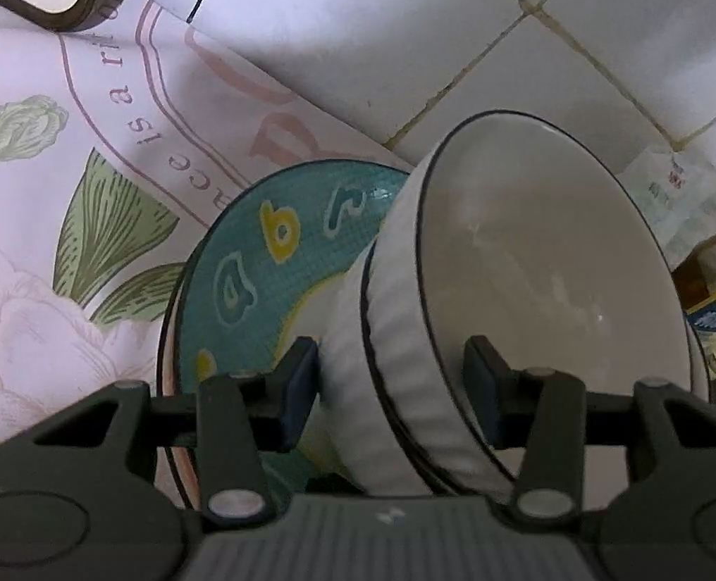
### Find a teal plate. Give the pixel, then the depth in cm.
(254, 246), 18.0 cm

